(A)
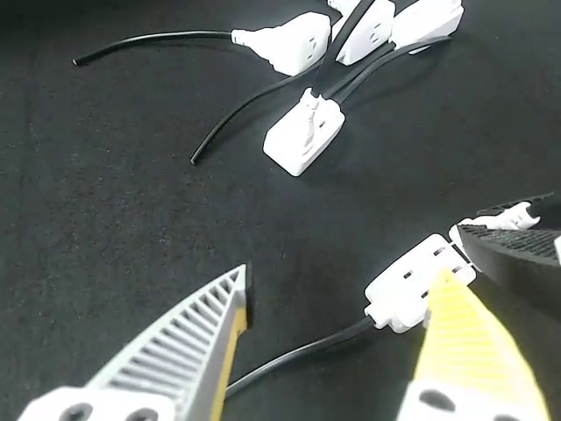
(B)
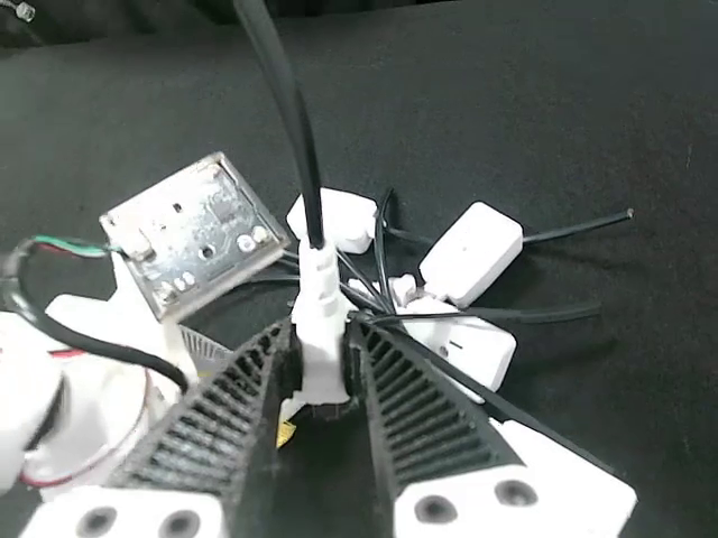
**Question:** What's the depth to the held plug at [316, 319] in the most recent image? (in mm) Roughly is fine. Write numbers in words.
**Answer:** one hundred twenty-eight millimetres

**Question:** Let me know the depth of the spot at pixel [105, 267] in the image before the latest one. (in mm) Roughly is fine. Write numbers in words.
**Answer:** two hundred nineteen millimetres

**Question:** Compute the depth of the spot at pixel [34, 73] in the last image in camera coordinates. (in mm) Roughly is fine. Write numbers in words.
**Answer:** five hundred seventeen millimetres

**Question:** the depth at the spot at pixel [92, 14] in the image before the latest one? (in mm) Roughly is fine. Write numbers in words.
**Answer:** three hundred eighteen millimetres

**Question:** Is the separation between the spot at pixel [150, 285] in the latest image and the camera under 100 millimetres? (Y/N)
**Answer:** N

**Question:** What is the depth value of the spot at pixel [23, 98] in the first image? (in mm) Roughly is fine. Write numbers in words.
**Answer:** two hundred seventy-six millimetres

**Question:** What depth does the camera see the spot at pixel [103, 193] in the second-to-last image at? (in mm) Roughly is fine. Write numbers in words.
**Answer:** two hundred forty-one millimetres

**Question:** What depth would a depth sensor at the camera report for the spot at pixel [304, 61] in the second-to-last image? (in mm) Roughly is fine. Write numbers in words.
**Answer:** two hundred seventy-six millimetres

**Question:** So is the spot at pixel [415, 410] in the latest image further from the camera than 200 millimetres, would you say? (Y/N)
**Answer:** N

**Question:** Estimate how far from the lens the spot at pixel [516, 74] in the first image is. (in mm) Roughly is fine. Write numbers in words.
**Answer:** two hundred ninety millimetres

